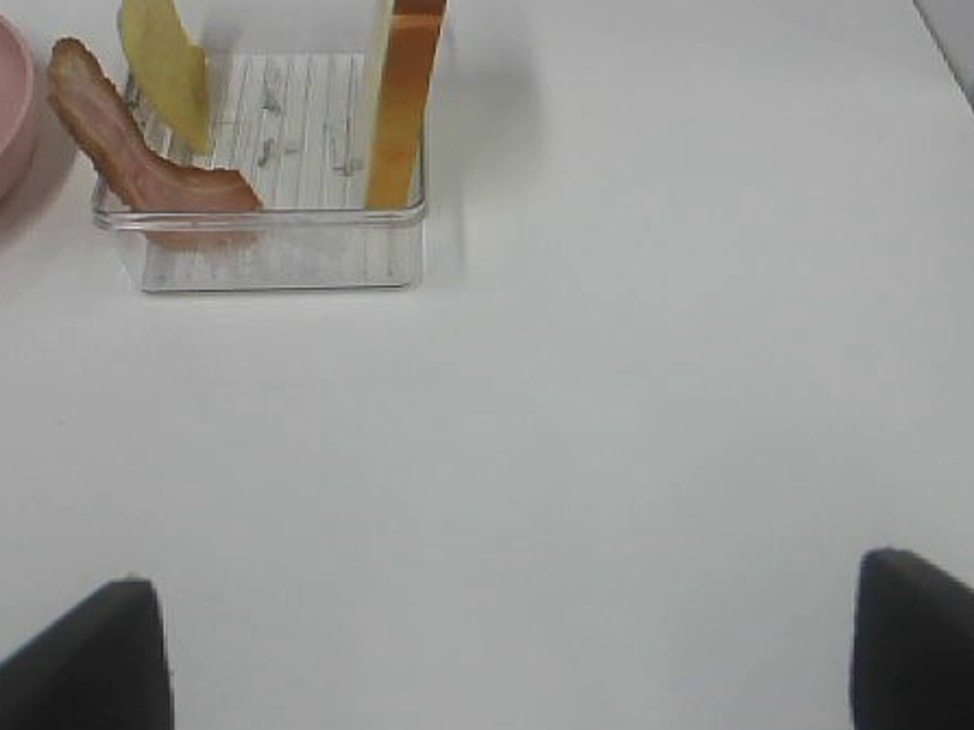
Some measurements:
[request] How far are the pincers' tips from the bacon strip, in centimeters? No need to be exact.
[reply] 37
